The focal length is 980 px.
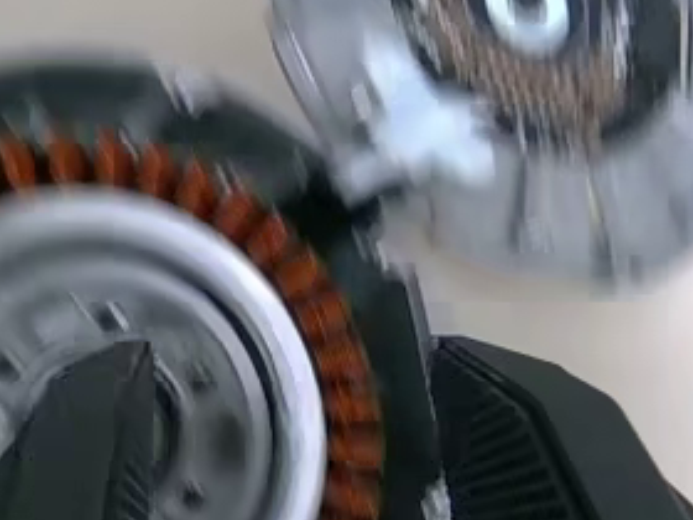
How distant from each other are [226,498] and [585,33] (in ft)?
0.300

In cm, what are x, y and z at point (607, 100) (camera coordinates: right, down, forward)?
(3.9, -2.4, 15.7)

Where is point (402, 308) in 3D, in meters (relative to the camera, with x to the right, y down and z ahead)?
(0.007, 0.006, 0.131)

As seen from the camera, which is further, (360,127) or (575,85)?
(575,85)

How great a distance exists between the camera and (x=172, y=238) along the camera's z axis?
0.123m

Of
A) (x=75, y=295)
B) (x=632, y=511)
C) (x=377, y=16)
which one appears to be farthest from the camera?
(x=377, y=16)

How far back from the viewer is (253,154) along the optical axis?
13.0 cm

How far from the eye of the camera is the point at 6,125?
117mm

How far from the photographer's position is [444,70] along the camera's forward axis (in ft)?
0.470

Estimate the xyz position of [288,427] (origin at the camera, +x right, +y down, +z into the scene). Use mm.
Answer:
(-7, 21, 124)

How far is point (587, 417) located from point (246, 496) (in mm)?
53

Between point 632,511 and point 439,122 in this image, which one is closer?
point 632,511

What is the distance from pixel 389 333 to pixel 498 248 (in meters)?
0.019

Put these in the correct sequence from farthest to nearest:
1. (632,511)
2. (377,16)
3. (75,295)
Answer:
1. (377,16)
2. (75,295)
3. (632,511)

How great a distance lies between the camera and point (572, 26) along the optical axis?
0.519 feet

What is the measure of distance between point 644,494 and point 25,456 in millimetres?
44

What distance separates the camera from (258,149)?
0.129m

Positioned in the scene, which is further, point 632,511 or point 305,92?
point 305,92

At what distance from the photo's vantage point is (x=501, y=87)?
14.8 cm

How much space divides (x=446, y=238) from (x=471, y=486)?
4.9cm

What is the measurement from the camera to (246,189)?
0.131m

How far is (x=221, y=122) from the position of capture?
127mm
